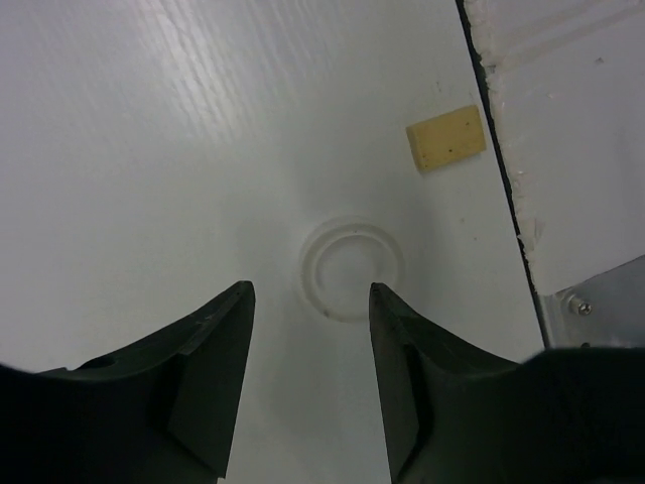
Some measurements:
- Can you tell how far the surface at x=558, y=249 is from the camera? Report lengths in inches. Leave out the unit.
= 8.3
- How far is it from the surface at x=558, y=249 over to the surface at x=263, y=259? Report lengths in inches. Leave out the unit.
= 6.2
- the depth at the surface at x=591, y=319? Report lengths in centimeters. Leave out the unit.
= 21.6
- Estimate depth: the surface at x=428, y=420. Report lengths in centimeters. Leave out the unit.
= 6.2
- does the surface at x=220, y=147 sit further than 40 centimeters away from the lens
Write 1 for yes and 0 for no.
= 0
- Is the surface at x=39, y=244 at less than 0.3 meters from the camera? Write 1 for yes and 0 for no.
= 1
